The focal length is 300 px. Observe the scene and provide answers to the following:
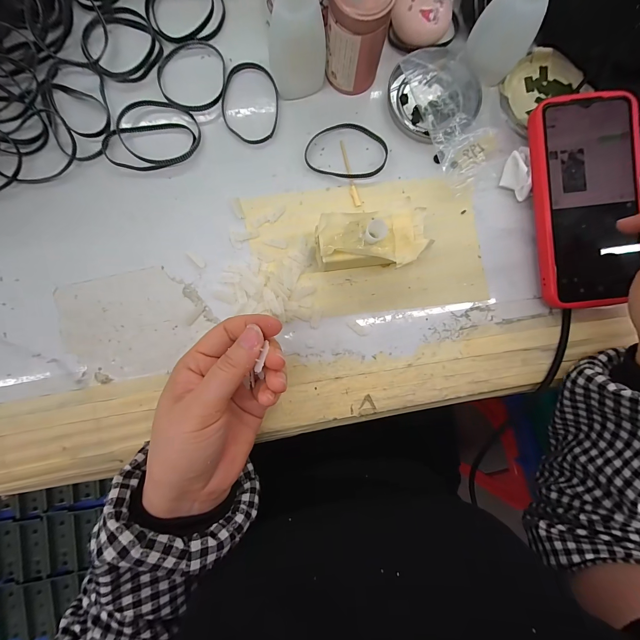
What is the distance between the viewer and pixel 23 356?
238 mm

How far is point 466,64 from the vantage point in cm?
25.6

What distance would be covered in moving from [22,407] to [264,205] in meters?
0.26

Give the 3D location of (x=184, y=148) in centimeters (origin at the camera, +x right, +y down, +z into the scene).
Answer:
(-11.2, -14.1, 24.4)

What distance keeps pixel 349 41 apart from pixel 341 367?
0.24 metres

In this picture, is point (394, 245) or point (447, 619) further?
point (447, 619)

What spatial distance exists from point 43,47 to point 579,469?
0.56 metres

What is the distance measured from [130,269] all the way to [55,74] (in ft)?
0.57

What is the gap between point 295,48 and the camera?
0.769 ft

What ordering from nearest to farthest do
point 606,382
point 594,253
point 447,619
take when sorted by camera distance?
1. point 606,382
2. point 594,253
3. point 447,619

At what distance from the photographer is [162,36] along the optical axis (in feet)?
0.82

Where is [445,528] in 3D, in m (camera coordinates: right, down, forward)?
(0.160, 0.266, 0.379)

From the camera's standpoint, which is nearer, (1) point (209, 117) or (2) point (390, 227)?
(2) point (390, 227)

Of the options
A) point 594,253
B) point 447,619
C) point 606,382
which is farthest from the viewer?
point 447,619

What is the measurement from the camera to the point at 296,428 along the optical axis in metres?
0.25

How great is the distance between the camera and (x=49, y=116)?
0.24 meters

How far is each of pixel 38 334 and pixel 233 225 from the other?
180 mm

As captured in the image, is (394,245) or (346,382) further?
(346,382)

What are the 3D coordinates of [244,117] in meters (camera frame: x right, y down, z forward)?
(-0.064, -0.173, 0.254)

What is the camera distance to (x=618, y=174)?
239 millimetres

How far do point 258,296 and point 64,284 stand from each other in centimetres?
15.9

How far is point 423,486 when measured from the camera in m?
0.41

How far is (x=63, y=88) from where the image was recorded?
0.25 metres
